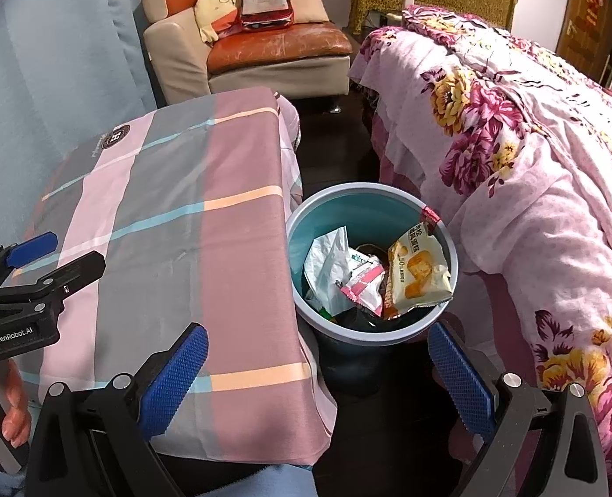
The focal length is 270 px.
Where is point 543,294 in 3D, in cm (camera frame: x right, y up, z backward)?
(25.9, -5.0, -20.6)

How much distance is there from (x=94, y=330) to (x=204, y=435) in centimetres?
18.5

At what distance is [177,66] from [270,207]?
1.07 meters

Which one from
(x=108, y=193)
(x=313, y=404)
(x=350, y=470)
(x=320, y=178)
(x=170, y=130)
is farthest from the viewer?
(x=320, y=178)

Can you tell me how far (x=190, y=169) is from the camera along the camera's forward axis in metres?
0.36

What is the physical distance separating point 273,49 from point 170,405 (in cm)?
124.6

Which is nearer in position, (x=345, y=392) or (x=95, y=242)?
(x=95, y=242)

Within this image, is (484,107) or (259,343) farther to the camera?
(484,107)

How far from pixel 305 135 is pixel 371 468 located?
133.7cm

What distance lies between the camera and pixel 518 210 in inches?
9.46

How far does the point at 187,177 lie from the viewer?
35.0 cm

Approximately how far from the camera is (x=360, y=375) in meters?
0.48

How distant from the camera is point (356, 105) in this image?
132.7 centimetres

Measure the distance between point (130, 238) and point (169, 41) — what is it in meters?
1.02

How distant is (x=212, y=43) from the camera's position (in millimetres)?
1065

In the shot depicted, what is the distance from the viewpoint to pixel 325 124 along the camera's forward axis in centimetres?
126.8

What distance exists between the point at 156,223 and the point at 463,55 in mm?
663

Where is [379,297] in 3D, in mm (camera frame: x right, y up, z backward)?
(101, -68, -359)

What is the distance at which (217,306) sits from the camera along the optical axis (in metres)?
0.25

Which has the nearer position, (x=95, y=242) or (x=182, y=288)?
(x=182, y=288)

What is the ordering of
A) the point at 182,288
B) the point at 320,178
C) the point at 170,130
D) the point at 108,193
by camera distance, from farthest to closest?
the point at 320,178, the point at 170,130, the point at 108,193, the point at 182,288

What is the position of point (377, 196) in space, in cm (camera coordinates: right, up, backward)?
(10.8, 7.8, -39.2)

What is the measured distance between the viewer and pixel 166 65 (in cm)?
85.7
